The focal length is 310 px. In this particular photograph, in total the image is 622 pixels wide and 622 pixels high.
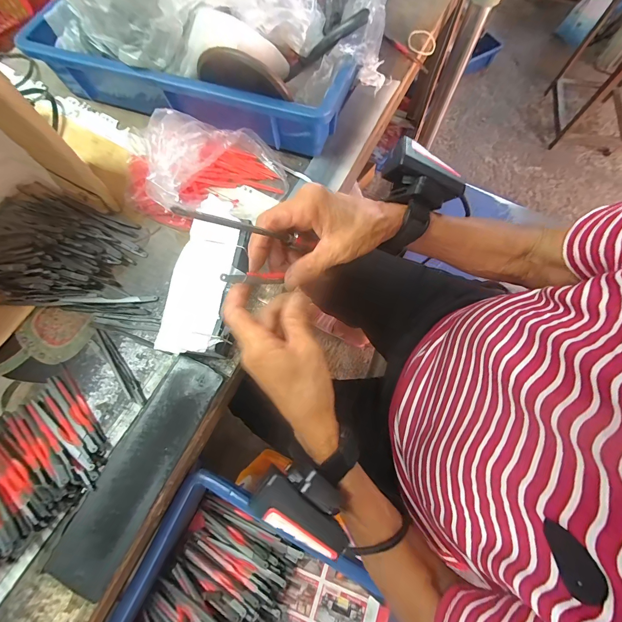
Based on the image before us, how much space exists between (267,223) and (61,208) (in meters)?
0.30

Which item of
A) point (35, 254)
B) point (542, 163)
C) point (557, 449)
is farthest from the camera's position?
point (542, 163)

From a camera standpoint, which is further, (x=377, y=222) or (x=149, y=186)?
(x=149, y=186)

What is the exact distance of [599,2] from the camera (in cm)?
122.2

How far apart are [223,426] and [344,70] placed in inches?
32.03

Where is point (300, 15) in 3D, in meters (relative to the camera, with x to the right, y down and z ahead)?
(-0.012, -0.336, 0.346)

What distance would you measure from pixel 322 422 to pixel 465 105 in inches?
61.11

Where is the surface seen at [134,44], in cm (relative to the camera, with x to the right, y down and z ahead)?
(-20.4, -30.8, 35.3)

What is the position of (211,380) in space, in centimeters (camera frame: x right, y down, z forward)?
(-10.3, 7.2, 31.5)

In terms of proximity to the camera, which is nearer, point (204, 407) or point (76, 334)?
point (204, 407)

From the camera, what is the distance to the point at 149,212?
383mm

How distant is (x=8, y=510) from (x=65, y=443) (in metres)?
0.06

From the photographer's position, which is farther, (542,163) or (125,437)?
(542,163)

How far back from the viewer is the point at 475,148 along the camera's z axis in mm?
1226

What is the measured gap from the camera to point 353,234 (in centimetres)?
23.8

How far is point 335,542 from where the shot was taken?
8.02 inches

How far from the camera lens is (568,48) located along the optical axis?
1.41 meters

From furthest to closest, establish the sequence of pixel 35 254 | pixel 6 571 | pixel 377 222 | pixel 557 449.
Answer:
1. pixel 35 254
2. pixel 6 571
3. pixel 377 222
4. pixel 557 449

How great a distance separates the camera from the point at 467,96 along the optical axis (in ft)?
4.23

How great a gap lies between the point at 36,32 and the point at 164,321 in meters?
0.45

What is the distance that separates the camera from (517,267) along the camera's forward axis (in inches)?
12.51

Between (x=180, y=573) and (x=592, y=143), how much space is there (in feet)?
5.76

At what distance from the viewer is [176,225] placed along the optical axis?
381 mm
